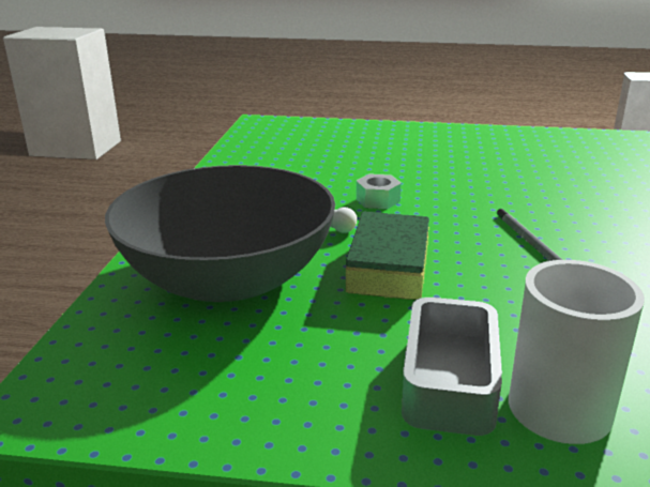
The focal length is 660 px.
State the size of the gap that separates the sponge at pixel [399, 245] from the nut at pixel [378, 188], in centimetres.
7.0 cm
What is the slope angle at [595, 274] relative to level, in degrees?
89°
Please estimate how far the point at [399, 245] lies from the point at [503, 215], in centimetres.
15.0 cm
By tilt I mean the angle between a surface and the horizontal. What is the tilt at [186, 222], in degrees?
49°
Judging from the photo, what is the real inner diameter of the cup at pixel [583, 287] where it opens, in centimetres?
5.2 cm
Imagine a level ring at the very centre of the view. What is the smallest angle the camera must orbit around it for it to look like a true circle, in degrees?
62°
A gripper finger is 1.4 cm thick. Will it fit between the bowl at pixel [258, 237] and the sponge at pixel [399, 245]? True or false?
true
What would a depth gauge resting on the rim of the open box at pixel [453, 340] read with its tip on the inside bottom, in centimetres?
2.4 cm
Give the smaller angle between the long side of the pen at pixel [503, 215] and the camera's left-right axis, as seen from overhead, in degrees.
76°
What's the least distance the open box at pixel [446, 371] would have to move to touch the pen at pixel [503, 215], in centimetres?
11.2 cm
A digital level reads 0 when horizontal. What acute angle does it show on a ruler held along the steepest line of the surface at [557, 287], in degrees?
90°
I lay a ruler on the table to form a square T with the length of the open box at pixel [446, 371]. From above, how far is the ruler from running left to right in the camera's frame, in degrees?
11°
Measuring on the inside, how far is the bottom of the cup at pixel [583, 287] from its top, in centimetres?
7.6 cm
